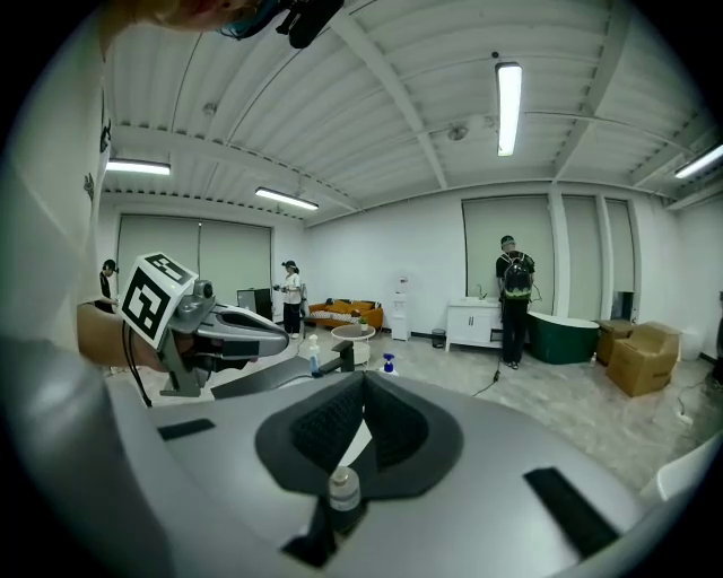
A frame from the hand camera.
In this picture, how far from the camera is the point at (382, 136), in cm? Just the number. 172
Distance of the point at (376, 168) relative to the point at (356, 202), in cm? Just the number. 128
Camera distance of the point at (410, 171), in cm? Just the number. 253
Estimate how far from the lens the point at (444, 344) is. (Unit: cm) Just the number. 278
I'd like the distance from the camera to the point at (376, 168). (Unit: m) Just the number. 2.49
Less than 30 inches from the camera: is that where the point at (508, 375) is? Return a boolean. false
